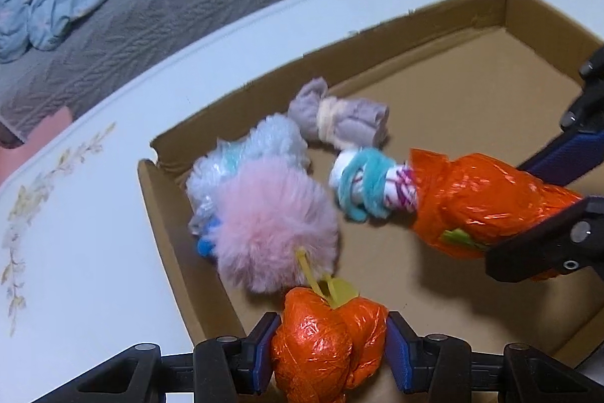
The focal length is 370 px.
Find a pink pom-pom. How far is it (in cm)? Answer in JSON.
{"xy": [273, 209], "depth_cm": 16.4}
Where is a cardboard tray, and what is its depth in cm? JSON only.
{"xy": [474, 71], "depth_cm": 25.5}
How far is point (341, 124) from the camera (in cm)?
21.1
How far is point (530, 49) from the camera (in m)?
0.261
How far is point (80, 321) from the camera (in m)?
0.221
